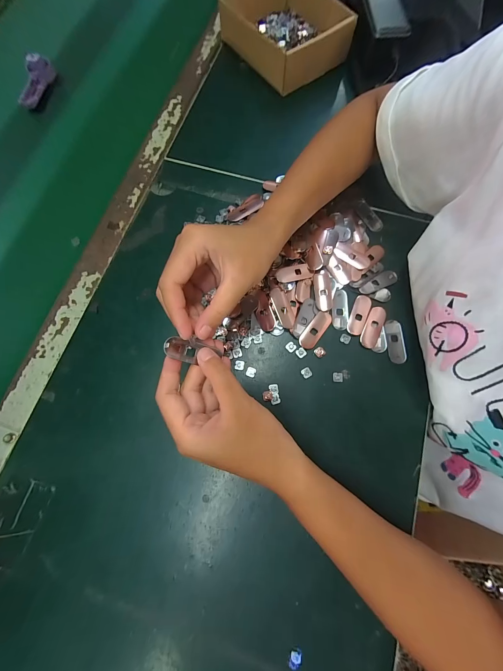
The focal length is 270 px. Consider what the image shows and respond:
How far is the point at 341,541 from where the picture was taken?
20.2 cm

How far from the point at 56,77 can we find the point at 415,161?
56.6cm

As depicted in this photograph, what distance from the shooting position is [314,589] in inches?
9.60

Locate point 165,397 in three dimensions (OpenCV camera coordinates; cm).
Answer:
(-6.6, 4.8, 20.9)

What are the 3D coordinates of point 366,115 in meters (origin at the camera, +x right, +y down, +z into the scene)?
(0.126, -0.241, 0.298)

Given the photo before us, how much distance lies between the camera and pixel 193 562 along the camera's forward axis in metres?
0.252

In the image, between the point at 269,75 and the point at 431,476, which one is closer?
the point at 431,476

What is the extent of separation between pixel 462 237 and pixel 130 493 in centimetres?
38.9

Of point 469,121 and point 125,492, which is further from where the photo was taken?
point 125,492

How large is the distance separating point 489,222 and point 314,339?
17.4cm

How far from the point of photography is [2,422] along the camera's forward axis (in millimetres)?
293

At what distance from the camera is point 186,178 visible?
0.375 metres

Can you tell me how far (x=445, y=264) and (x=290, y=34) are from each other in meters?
0.473

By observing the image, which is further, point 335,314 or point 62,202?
point 62,202

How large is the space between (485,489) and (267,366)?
0.858 feet

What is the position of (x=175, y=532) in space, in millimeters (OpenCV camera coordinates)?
(-72, 187, 259)

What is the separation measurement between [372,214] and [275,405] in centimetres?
27.4

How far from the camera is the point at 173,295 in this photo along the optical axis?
20.3cm

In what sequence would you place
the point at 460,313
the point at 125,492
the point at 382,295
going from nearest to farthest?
the point at 460,313
the point at 125,492
the point at 382,295

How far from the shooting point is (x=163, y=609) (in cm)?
24.2

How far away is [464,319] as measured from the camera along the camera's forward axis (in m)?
0.228

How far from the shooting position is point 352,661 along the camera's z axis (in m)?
0.228

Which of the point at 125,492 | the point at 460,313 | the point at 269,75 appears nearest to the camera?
the point at 460,313
